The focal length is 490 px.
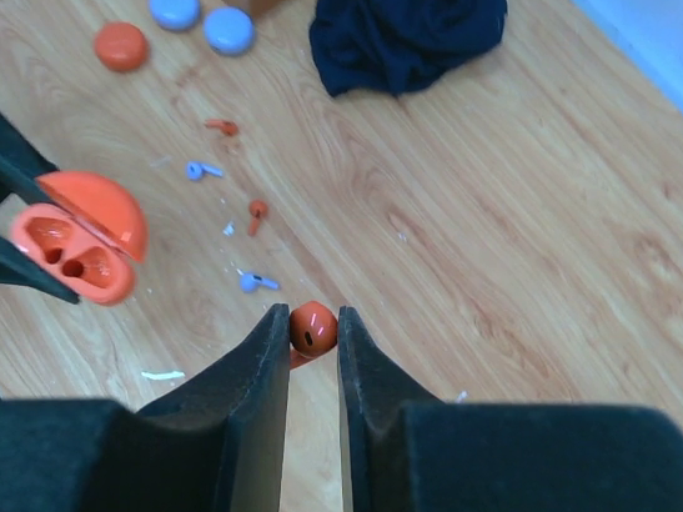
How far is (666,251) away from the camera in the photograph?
0.486m

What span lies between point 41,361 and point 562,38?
61.9 centimetres

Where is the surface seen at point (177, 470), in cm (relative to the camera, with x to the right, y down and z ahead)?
(-1.7, 2.2, 4.9)

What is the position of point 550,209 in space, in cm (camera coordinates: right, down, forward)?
(20.8, -4.7, 48.5)

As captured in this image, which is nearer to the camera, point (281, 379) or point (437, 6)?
point (281, 379)

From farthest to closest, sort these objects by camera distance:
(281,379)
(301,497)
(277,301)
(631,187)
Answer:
(631,187) > (277,301) > (301,497) > (281,379)

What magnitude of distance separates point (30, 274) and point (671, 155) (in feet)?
1.945

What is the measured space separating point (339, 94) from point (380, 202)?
12.1 cm

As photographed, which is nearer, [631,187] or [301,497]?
[301,497]

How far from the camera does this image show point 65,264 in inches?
7.07

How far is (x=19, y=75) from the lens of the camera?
460 millimetres

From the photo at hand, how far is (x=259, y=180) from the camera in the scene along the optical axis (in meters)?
0.458

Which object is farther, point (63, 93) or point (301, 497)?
point (63, 93)

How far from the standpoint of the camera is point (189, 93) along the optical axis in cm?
47.5

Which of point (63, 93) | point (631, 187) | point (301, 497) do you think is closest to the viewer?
point (301, 497)

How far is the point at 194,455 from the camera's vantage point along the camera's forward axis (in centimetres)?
4.7

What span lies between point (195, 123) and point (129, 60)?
0.086 m

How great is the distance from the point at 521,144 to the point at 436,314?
0.205 metres

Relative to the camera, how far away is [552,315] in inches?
17.84

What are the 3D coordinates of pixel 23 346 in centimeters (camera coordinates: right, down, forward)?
(-26.1, 7.4, 39.2)

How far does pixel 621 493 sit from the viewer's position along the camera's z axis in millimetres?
31

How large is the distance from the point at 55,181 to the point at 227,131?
12.00 inches

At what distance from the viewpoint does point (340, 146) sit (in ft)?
1.566
